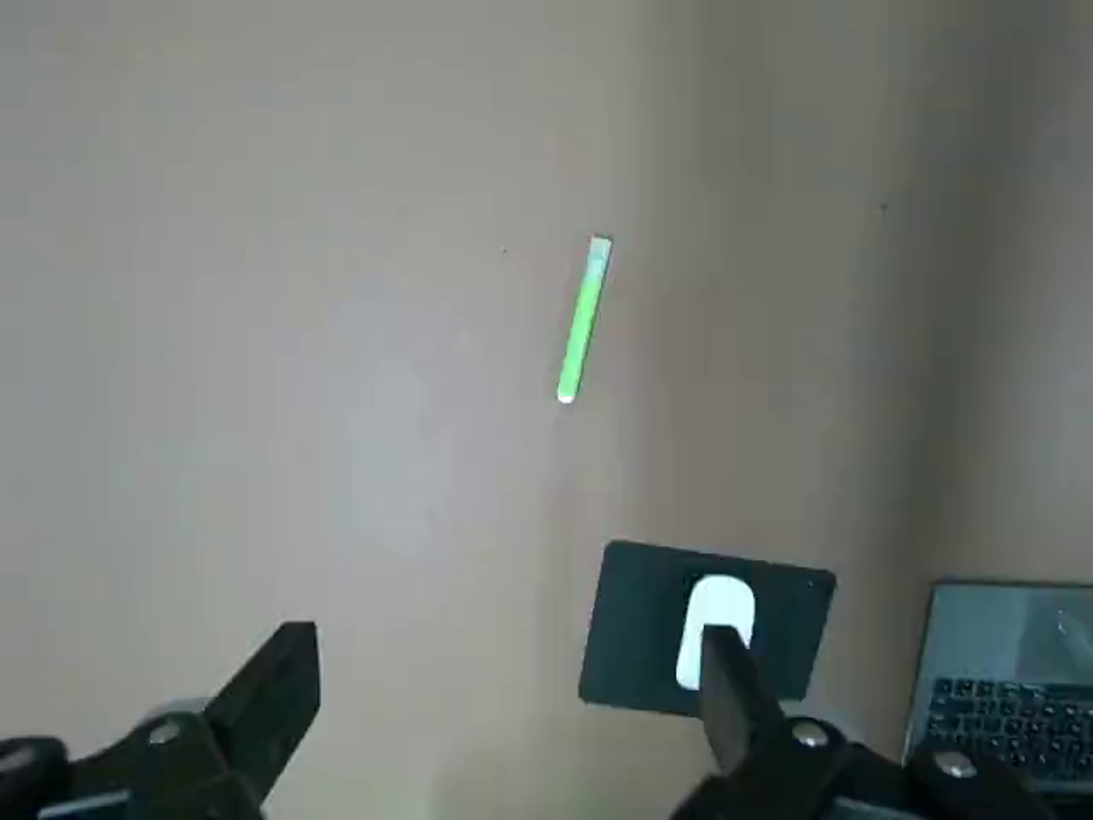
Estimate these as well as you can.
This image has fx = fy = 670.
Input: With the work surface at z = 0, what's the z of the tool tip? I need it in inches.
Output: 15.9 in
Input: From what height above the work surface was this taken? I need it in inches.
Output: 21.4 in
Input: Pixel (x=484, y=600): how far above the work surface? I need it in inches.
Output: 0.0 in
